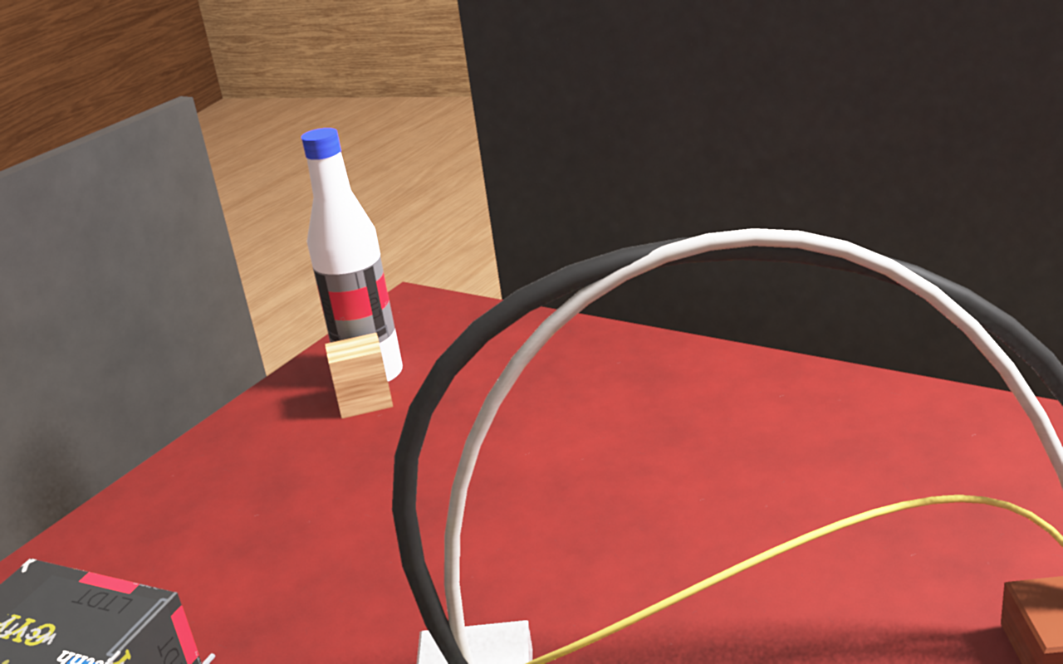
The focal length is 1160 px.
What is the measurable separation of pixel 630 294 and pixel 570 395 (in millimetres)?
347

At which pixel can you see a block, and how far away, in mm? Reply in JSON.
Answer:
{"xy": [359, 375], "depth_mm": 999}

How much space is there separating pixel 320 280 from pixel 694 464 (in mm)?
364

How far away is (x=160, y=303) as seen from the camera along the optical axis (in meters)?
1.32

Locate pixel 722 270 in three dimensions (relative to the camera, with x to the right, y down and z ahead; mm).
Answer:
(204, -66, 1243)

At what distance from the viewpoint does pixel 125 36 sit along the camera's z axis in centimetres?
428.8

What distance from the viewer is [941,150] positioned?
1054 mm

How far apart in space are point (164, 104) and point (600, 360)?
60.3 cm

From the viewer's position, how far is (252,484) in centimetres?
94.0

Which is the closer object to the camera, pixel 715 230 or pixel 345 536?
pixel 345 536

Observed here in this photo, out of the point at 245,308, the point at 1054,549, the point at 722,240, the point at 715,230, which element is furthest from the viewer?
the point at 245,308

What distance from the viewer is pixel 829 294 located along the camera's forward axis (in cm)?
118.6

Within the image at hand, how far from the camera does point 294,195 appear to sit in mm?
3712

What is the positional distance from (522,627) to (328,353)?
0.37 m

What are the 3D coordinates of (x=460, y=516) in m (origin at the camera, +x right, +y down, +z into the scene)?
(-0.039, 0.101, 0.633)

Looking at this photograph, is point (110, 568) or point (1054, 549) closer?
point (1054, 549)

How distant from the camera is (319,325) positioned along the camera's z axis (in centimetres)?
287.0

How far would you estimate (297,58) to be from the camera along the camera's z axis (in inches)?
182.15
